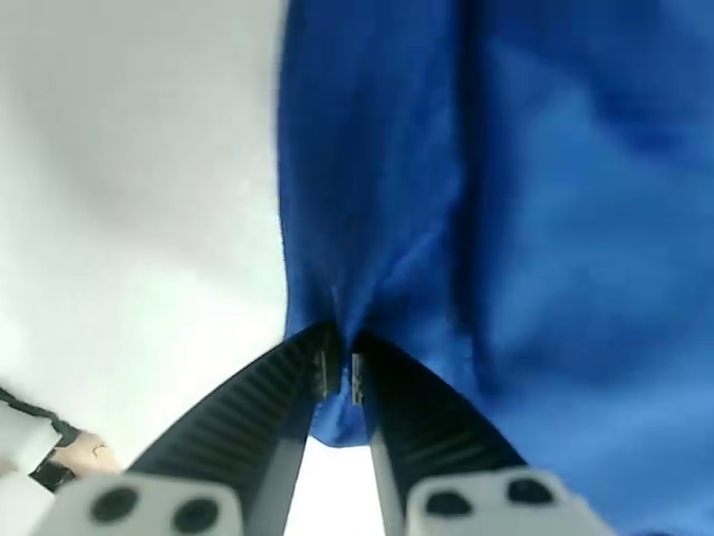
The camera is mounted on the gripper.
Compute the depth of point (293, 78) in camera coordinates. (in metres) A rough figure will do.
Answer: 0.10 metres.
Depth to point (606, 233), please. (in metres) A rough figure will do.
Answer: Approximately 0.10 metres.
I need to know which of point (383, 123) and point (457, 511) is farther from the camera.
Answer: Point (383, 123) is further away.
